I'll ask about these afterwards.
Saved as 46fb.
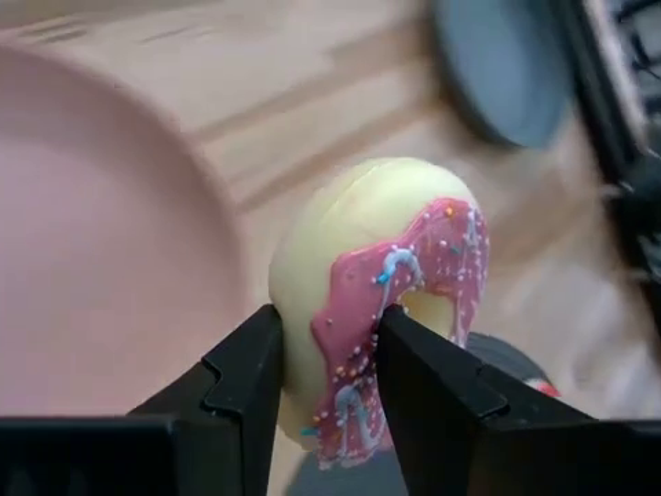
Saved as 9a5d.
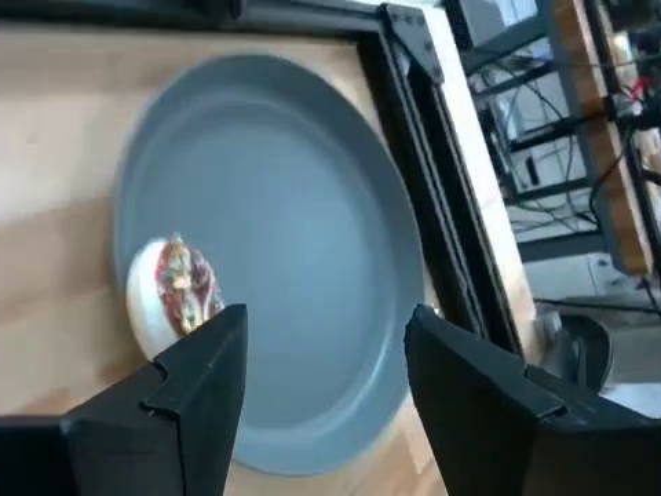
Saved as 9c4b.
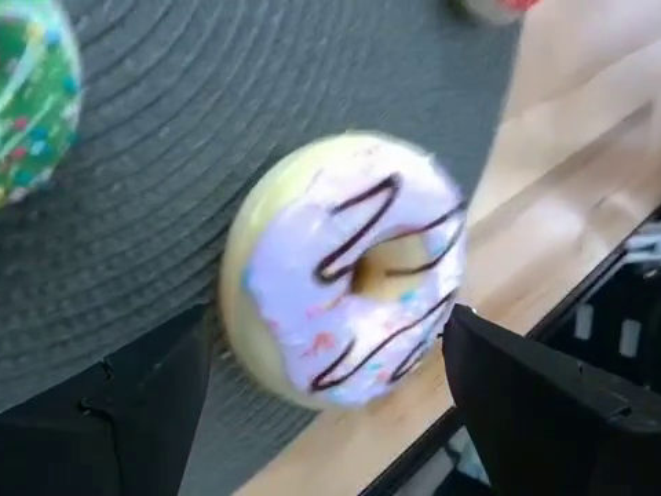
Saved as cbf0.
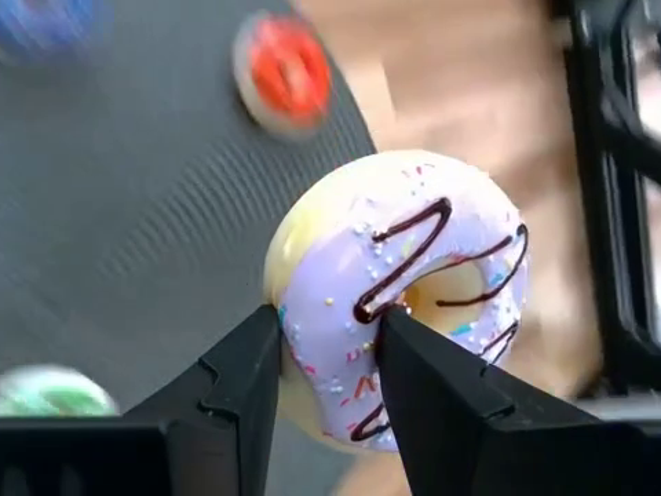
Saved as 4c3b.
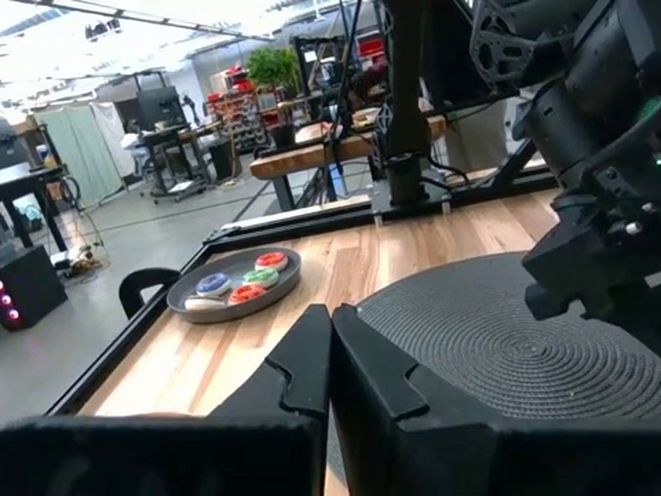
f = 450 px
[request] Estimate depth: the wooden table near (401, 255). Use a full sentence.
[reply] Relative to the camera, the wooden table near (401, 255) sits at a depth of 0.629 m.
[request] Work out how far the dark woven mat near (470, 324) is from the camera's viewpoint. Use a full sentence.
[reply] The dark woven mat near (470, 324) has a depth from the camera of 0.439 m.
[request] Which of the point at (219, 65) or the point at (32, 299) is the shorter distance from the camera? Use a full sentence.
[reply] Of the point at (219, 65) and the point at (32, 299), the one in front from the camera's view is the point at (32, 299).
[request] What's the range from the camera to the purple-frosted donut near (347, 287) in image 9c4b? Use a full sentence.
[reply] The purple-frosted donut near (347, 287) in image 9c4b lies at roughly 0.127 m from the camera.
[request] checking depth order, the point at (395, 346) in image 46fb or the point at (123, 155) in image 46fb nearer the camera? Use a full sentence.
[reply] Measured from the camera, the closer of the point at (395, 346) in image 46fb and the point at (123, 155) in image 46fb is the point at (395, 346) in image 46fb.
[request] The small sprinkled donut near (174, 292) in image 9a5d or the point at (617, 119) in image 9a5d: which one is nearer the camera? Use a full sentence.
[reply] Comparing the small sprinkled donut near (174, 292) in image 9a5d and the point at (617, 119) in image 9a5d, the smaller distance from the camera belongs to the small sprinkled donut near (174, 292) in image 9a5d.
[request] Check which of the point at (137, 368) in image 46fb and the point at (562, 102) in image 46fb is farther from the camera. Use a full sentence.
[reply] Of the two, the point at (137, 368) in image 46fb and the point at (562, 102) in image 46fb, the farther is the point at (562, 102) in image 46fb.
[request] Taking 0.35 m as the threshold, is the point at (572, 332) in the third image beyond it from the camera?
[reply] Yes
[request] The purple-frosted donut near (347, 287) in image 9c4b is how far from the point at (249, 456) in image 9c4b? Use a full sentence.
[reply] The actual distance between the point at (249, 456) in image 9c4b and the purple-frosted donut near (347, 287) in image 9c4b is close to 0.079 m.
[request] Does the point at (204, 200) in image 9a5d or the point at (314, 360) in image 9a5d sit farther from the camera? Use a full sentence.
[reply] Between the point at (204, 200) in image 9a5d and the point at (314, 360) in image 9a5d, the greater distance from the camera belongs to the point at (314, 360) in image 9a5d.
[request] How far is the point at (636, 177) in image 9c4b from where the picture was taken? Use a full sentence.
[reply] The distance from the camera to the point at (636, 177) in image 9c4b is 0.324 m.
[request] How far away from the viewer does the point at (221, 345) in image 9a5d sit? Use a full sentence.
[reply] Measured from the camera, the point at (221, 345) in image 9a5d is 0.079 m away.
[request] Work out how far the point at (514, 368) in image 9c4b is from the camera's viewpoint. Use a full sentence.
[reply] The photo places the point at (514, 368) in image 9c4b at a depth of 0.079 m.
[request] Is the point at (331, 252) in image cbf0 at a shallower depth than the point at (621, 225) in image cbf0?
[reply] Yes
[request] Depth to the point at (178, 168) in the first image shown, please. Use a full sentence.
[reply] The point at (178, 168) in the first image shown lies at roughly 0.211 m from the camera.
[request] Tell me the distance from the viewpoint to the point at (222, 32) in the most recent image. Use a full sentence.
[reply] Seen from the camera, the point at (222, 32) in the most recent image lies at a depth of 5.051 m.
